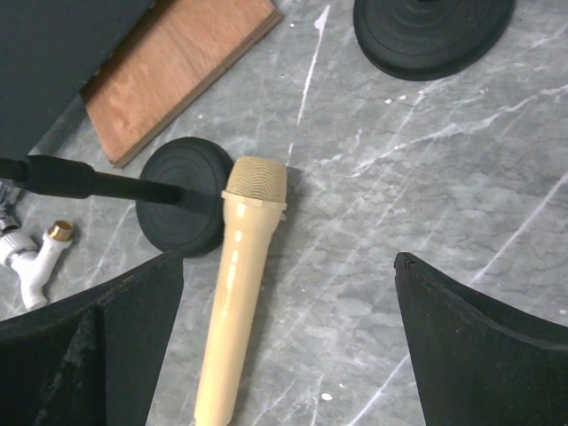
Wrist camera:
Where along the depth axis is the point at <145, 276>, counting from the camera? 118 millimeters
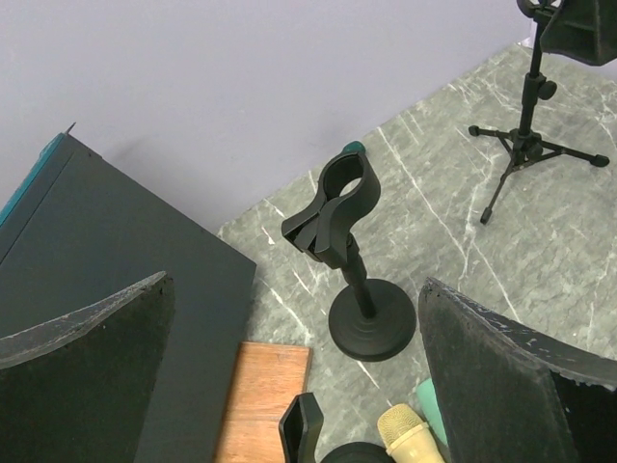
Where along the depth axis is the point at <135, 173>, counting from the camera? 584 millimeters
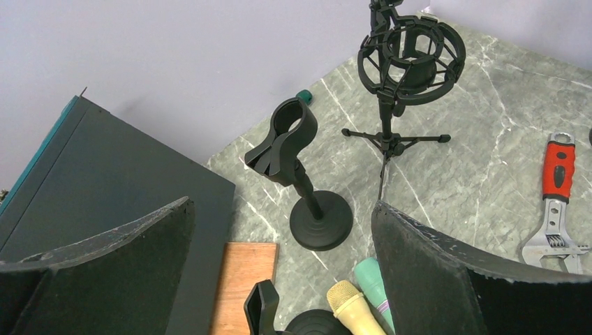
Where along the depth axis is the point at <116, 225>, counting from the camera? 392 millimeters
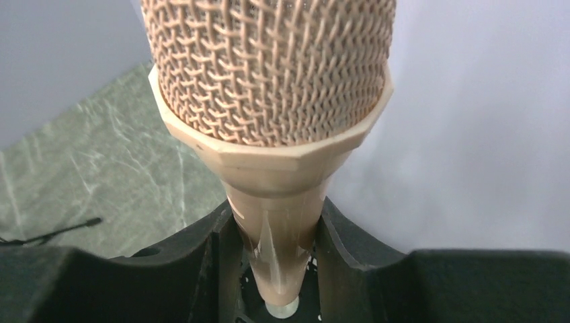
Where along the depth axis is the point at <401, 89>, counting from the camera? 267 millimeters
